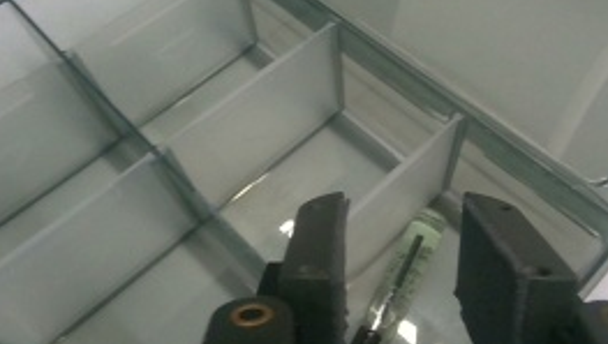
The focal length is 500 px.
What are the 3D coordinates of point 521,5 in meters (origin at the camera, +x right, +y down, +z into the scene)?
(0.090, -0.069, 0.204)

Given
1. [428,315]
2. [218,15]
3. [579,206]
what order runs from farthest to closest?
[218,15] → [428,315] → [579,206]

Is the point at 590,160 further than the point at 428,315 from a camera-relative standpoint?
Yes

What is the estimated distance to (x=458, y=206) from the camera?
0.160m

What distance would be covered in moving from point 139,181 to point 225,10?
80mm

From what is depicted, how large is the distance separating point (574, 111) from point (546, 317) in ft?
0.428

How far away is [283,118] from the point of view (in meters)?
0.164

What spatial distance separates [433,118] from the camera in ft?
0.591

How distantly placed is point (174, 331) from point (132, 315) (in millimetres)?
14

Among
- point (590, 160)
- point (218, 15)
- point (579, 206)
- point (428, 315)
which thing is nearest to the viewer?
point (579, 206)

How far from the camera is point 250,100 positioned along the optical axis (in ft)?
0.489

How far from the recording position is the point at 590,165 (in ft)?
0.534

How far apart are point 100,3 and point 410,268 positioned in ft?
0.491

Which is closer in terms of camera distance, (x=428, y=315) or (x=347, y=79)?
(x=428, y=315)

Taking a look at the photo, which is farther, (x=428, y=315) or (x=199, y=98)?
(x=199, y=98)

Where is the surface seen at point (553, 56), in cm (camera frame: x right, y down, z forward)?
(9.7, -4.5, 18.9)

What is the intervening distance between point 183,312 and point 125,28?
0.090 meters

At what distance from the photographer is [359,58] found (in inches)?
6.15

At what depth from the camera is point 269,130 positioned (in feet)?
0.536

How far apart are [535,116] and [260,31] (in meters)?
0.112

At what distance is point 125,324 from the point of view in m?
0.153

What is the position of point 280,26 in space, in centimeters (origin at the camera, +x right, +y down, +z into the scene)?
(-0.9, -5.8, 21.0)

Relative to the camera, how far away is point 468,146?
17.1 cm
